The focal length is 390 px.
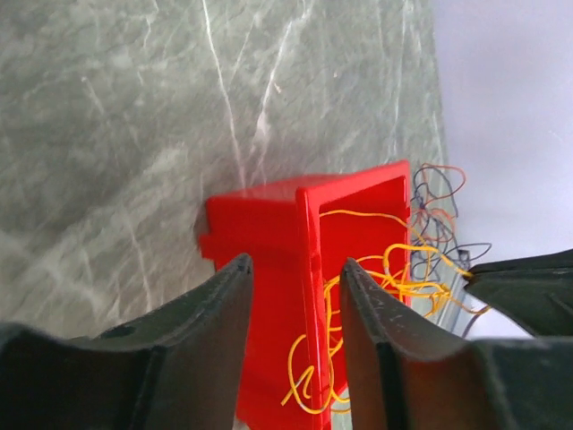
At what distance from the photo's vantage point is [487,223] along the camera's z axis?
652 millimetres

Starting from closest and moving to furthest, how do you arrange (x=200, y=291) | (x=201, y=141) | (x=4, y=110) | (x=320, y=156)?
(x=200, y=291)
(x=4, y=110)
(x=201, y=141)
(x=320, y=156)

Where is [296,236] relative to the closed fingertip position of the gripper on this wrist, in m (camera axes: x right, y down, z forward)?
(0.001, -0.009, 0.025)

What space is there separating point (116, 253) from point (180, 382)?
0.437 feet

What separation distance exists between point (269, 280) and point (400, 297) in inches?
4.28

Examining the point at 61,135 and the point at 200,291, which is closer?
the point at 200,291

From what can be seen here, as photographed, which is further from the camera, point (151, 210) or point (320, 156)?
point (320, 156)

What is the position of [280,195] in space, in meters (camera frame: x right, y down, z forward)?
(-0.003, -0.010, 0.197)

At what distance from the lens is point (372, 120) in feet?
1.24

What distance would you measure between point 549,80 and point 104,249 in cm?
55.8

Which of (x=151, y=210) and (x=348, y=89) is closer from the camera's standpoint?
(x=151, y=210)

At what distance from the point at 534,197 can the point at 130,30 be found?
61.2 cm

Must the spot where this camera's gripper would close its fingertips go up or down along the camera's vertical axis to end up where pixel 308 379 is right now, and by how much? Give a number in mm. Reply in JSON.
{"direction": "down", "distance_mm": 61}

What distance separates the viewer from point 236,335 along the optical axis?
113 millimetres

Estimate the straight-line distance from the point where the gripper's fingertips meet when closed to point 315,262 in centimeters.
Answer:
2.7

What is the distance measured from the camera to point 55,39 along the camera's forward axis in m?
0.16

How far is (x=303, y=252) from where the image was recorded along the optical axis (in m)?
0.17

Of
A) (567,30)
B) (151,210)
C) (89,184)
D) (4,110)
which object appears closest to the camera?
(4,110)

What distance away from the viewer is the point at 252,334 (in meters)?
0.21

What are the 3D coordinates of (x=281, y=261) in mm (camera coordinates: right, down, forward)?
(-2, 22, 183)

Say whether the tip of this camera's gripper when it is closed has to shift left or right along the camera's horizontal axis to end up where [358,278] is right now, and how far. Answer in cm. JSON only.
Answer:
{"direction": "right", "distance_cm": 1.7}

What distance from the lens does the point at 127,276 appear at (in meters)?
0.19

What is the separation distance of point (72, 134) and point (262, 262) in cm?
10.0

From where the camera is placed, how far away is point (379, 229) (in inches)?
10.26

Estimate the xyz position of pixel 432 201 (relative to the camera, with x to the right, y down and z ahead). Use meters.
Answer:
(0.210, -0.020, 0.541)

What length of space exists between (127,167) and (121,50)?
0.173 ft

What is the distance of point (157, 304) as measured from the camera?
0.20 metres
